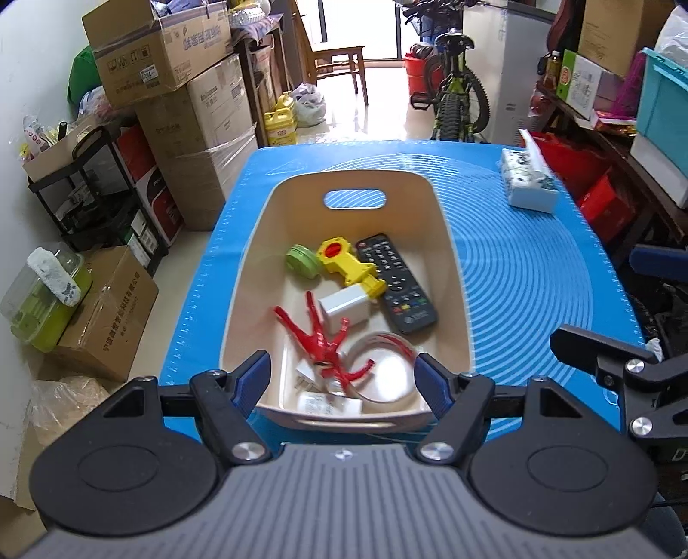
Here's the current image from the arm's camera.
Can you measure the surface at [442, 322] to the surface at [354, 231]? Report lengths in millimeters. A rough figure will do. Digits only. 192
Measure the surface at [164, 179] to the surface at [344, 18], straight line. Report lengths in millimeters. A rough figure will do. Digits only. 2586
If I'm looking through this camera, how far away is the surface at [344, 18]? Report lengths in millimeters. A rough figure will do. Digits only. 2318
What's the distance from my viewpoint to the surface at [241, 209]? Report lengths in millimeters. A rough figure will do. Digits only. 554
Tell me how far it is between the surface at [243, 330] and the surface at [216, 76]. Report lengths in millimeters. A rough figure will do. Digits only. 1017
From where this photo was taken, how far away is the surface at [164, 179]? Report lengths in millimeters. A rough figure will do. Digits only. 1040
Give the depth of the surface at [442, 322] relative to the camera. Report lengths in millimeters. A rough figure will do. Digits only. 332
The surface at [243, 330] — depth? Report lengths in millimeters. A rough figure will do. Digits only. 287
